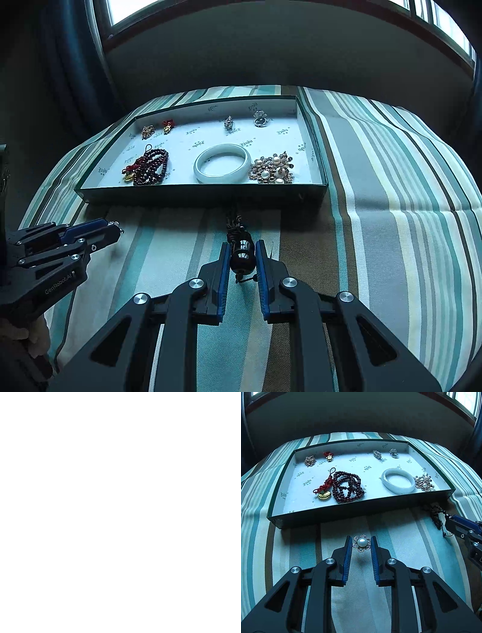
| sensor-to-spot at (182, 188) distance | 161mm. |
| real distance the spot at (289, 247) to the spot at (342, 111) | 353mm. |
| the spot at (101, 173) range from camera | 251mm. |
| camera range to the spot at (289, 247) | 150mm. |
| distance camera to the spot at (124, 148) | 304mm. |
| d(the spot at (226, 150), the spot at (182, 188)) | 99mm. |
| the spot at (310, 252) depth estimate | 143mm. |
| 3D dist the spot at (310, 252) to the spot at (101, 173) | 333mm. |
